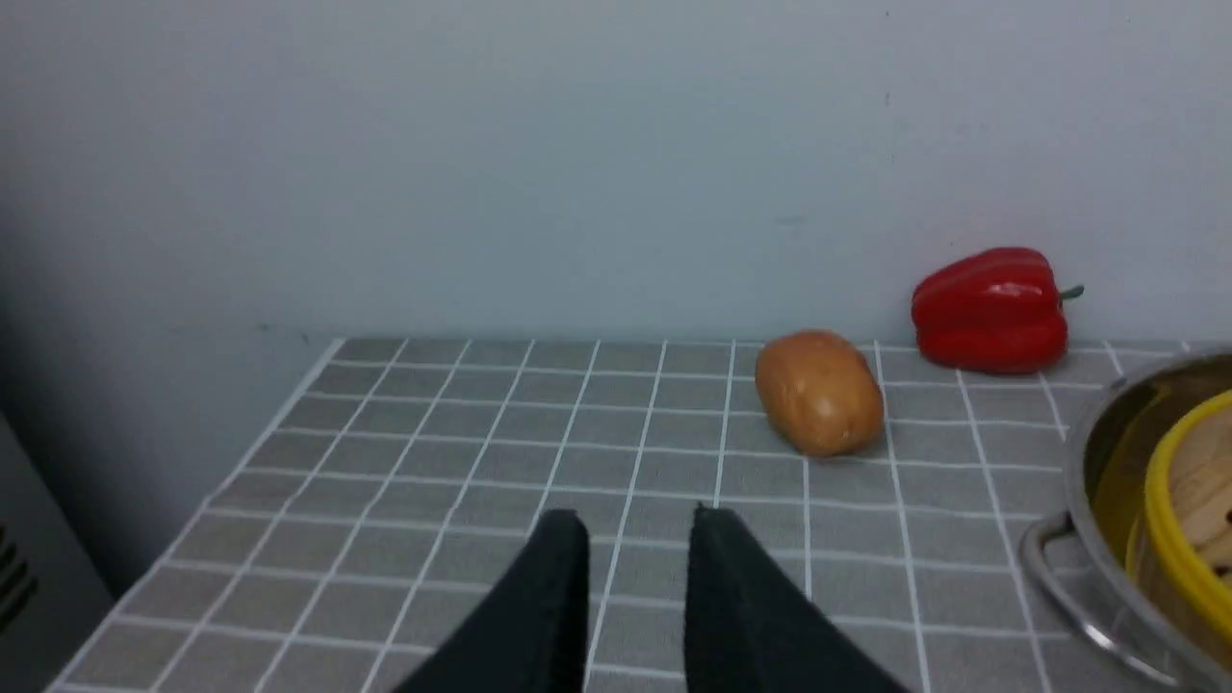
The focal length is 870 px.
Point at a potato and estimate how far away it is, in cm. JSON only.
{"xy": [819, 393], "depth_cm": 46.7}
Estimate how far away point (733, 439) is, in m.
0.511
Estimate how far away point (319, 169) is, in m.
0.584
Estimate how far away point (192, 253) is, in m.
0.638
